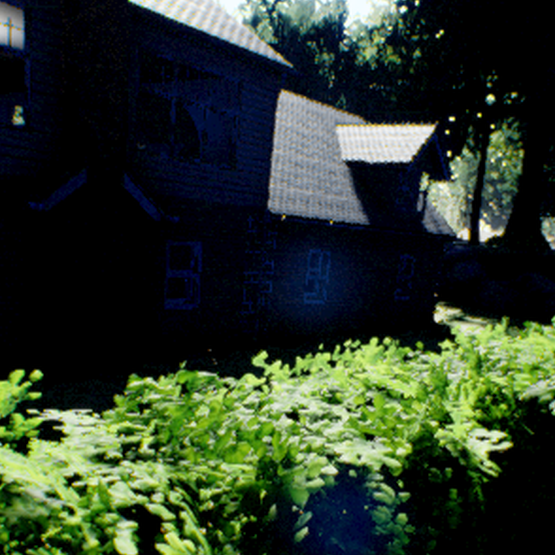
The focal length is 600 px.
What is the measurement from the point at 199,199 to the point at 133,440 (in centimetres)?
1205

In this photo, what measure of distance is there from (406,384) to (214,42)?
35.0 ft

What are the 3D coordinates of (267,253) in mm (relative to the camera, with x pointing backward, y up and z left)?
(-16739, 507, 220)

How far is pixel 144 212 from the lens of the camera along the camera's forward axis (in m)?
13.2

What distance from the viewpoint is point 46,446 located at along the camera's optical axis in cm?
343

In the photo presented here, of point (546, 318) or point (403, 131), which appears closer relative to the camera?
point (403, 131)

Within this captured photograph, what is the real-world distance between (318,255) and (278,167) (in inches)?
110

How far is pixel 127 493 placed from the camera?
253 centimetres

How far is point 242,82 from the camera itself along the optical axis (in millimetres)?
15464

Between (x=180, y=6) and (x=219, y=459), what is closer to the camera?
(x=219, y=459)

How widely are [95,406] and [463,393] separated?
691 centimetres

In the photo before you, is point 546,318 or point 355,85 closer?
point 546,318

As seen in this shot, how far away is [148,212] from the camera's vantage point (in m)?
13.1

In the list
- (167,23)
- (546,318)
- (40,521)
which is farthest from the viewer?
(546,318)

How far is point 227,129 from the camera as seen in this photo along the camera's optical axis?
17281 millimetres

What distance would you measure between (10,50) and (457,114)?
40986 mm

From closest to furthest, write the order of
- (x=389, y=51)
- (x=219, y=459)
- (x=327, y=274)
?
(x=219, y=459) → (x=327, y=274) → (x=389, y=51)

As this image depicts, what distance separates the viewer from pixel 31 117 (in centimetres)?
1198

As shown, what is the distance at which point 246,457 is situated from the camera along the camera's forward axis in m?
3.31

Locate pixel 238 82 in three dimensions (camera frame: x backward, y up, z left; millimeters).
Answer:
(-15395, 4404, 824)

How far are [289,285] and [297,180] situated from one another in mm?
3277

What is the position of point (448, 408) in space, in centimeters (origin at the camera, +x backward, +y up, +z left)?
(-458, -105, -136)

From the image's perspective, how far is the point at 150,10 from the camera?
13.2 m
